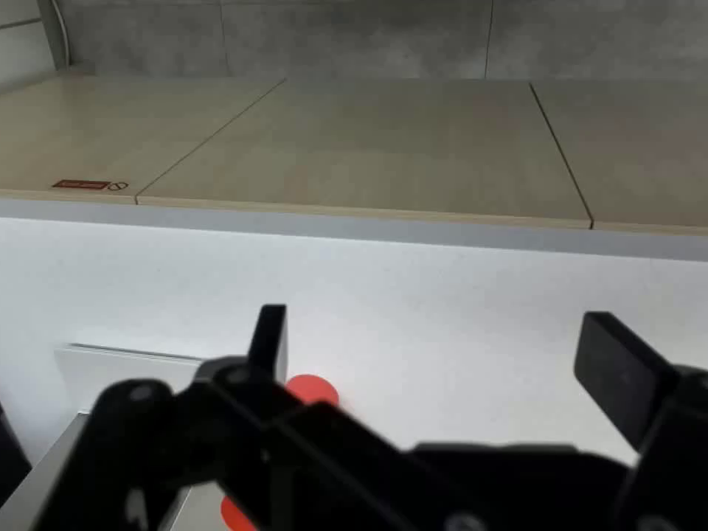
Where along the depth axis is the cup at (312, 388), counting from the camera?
21.5 inches.

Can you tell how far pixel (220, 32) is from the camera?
47.4 inches.

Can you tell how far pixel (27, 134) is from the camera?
32.3 inches.

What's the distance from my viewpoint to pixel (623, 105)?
34.9 inches.

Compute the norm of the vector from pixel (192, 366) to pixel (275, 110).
19.9 inches.

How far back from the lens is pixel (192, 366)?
22.0 inches.

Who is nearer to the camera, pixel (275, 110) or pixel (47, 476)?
Pixel (47, 476).

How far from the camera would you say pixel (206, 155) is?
28.2 inches.

